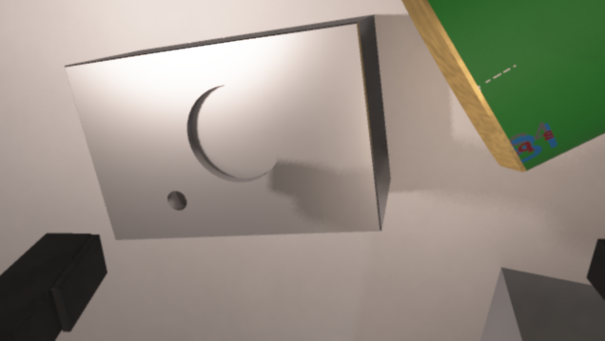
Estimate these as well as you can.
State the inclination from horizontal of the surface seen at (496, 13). 18 deg.
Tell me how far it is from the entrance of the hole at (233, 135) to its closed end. 0.004 meters.
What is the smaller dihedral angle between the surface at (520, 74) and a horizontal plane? 5 deg.
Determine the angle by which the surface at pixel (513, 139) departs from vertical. 63 deg.
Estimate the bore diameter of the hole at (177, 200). 0.007 meters.
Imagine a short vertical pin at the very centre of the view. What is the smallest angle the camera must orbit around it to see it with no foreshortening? 66 deg.
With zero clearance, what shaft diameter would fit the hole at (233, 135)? 0.030 meters.
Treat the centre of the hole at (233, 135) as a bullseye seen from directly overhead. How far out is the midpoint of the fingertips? 0.041 meters.
